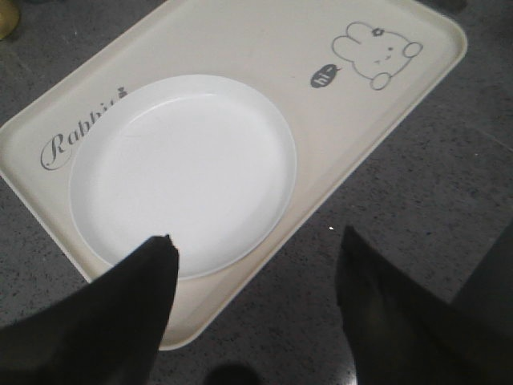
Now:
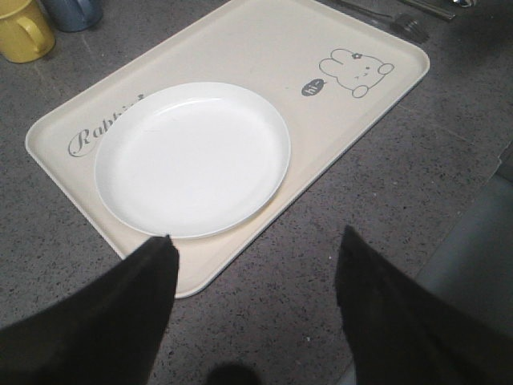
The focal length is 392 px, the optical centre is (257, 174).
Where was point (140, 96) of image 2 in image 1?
[121, 90]
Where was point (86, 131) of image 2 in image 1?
[60, 136]
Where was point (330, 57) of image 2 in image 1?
[345, 34]
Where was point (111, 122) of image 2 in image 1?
[87, 125]
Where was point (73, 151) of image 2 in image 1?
[46, 163]
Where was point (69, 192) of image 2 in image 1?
[43, 217]
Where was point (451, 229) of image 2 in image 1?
[484, 263]
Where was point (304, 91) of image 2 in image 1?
[314, 80]
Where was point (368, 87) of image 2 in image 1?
[390, 76]
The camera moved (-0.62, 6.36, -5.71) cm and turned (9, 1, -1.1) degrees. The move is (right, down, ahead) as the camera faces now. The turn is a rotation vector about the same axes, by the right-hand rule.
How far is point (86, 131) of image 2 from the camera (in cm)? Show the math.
In image 1: (60, 136)
Lens distortion: small
Without the rotation = (60, 136) rotated by (-9, -1, 1.1) degrees = (52, 194)
Disparity in y = 194 - 131 = 63 px
Pixels from centre = 194 - 174 = 20 px
Depth = (focal length · move down - pixels from centre · move ahead) / disparity = (392 · 6.36 - 20 · (-5.71)) / 63 = (2493.12 - (-114.2)) / 63 = 2607.32 / 63 = 41.4 cm
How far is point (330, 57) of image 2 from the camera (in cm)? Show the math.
In image 1: (345, 34)
Lens distortion: small
Without the rotation = (345, 34) rotated by (-9, -1, 1.1) degrees = (336, 102)
Disparity in y = 102 - 57 = 45 px
Pixels from centre = 102 - 174 = -72 px
Depth = (focal length · move down - pixels from centre · move ahead) / disparity = (392 · 6.36 - (-72) · (-5.71)) / 45 = (2493.12 - 411.12) / 45 = 2082 / 45 = 46.3 cm
